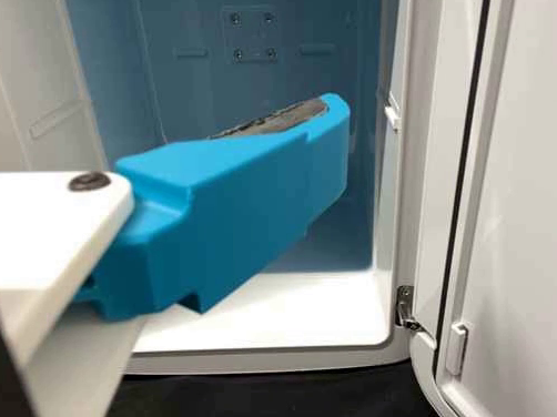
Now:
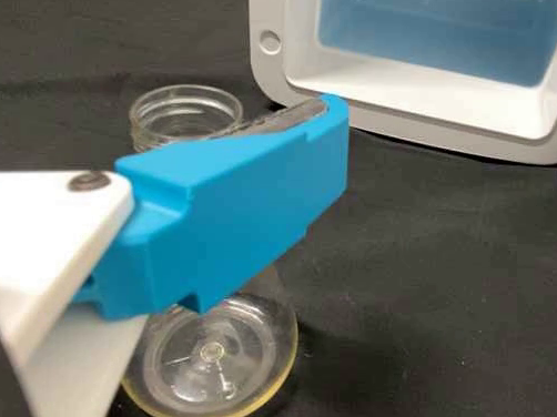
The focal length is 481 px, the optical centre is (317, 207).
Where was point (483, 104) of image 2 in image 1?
[317, 309]
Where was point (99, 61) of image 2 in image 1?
out of view
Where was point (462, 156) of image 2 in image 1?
[305, 375]
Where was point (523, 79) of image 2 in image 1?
[351, 260]
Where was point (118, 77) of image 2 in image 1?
out of view
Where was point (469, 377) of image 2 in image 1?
out of view
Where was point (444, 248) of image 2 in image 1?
out of view
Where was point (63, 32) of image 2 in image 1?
out of view
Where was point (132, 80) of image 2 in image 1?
out of view
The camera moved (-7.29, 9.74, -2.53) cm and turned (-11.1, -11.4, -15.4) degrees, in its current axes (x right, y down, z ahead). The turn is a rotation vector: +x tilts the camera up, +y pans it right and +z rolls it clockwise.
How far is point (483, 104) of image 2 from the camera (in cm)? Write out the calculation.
Same point in image 1: (317, 309)
Lens distortion: small
Corrected for the turn = (317, 309) rotated by (11.1, 11.4, 15.4) degrees = (397, 225)
Disparity in y = 225 - 104 = 121 px
Pixels from centre = 225 - 207 = 18 px
Depth = (focal length * move down - pixels from centre * move ahead) / disparity = (481 * 9.74 - 18 * (-2.53)) / 121 = (4684.94 - (-45.54)) / 121 = 4730.48 / 121 = 39.1 cm
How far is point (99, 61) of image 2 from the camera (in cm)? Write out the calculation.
Same point in image 1: out of view, so can't triangulate
Depth ≈ 47.4 cm
